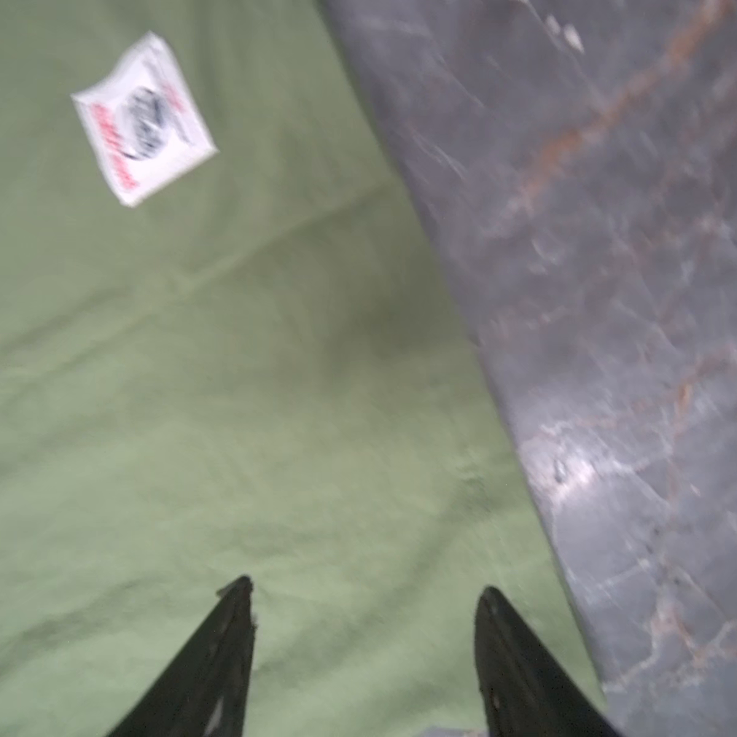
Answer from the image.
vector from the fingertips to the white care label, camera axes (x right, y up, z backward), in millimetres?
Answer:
(-84, 140, -60)
